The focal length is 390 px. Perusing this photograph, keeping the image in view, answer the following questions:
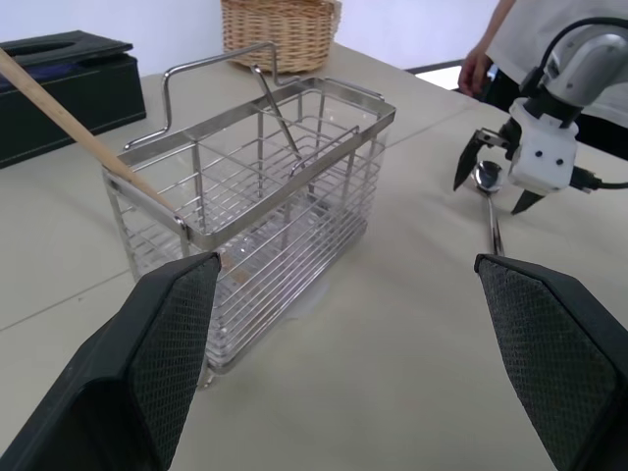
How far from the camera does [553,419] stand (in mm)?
71

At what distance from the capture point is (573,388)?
6.5cm

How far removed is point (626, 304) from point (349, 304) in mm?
256

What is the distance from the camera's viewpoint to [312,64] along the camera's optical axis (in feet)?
2.207

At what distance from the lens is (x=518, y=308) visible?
83mm

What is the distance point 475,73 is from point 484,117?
24.8 centimetres

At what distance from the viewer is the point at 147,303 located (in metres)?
0.068

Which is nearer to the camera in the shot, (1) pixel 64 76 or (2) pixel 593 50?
(2) pixel 593 50

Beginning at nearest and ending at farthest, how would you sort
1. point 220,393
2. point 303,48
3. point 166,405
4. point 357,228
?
point 166,405 → point 220,393 → point 357,228 → point 303,48

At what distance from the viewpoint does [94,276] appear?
31.3 cm

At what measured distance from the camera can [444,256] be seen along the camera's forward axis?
369 millimetres

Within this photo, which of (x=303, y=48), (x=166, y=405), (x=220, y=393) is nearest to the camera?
(x=166, y=405)

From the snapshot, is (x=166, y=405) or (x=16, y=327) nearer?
(x=166, y=405)

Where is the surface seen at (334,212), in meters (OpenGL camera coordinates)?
(0.017, 0.020, -0.303)

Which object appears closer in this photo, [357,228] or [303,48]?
[357,228]

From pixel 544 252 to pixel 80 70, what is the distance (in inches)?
21.04

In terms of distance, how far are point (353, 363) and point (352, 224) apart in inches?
4.64

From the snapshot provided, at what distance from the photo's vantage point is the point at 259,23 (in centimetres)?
61.1

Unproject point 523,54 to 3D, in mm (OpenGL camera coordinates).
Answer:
(427, 373, -775)

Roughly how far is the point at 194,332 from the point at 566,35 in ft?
1.373

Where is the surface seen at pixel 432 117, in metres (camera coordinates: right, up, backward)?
(0.193, 0.196, -0.625)

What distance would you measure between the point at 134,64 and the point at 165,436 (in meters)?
0.514

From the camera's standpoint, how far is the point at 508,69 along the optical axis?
79.6cm
